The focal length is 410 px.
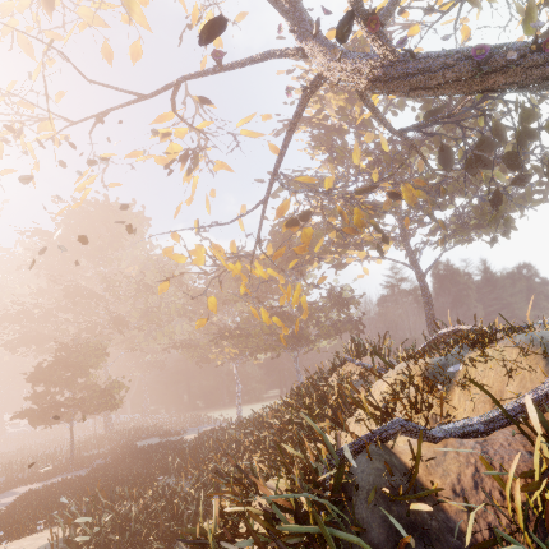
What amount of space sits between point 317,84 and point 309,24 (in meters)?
1.66

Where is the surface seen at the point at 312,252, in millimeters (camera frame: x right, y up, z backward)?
(3538, 2111, -36491)

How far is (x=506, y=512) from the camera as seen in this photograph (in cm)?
382

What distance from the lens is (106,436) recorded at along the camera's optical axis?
45.1 meters

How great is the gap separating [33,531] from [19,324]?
33.4 m

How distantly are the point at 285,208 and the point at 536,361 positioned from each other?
11.1m

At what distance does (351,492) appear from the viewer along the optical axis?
423cm

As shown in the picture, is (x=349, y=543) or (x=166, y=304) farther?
(x=166, y=304)

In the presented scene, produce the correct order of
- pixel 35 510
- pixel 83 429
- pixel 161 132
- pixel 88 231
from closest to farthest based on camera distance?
pixel 161 132
pixel 35 510
pixel 88 231
pixel 83 429

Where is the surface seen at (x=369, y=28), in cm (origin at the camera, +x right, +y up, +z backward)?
(189, 486, -770)

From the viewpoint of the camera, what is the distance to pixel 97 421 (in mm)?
68310

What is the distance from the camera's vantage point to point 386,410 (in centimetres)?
853

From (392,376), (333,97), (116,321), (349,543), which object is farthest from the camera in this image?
(116,321)

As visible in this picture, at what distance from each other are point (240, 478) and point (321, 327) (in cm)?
2955

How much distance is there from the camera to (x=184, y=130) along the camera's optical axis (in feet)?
53.3

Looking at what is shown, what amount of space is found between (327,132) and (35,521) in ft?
110

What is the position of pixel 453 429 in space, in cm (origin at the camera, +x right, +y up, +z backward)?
(218, -185, -484)

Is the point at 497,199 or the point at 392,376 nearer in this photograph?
the point at 392,376

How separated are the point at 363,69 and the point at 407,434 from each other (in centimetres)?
760

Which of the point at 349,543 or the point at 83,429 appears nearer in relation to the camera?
the point at 349,543

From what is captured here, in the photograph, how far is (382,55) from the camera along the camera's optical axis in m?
8.28

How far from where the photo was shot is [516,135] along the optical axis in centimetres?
1177

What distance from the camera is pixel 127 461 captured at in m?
27.9
